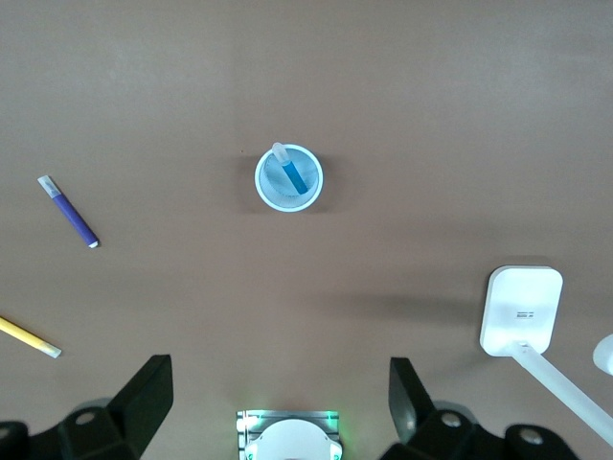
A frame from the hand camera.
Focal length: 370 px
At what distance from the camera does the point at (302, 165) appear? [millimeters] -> 574 millimeters.
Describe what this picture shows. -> A view from above of a plain grey-brown surface with a light blue cup, some markers and a white stand with a flat base, and dark gripper parts along the bottom edge.
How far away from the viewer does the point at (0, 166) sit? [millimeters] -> 584 millimeters.
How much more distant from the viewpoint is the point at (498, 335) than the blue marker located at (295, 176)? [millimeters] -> 104 millimeters.
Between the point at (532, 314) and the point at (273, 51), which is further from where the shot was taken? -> The point at (532, 314).
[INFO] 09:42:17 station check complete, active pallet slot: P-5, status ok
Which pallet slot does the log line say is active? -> The active pallet slot is P-5.
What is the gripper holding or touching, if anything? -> The gripper isn't holding anything.
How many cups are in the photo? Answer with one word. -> One
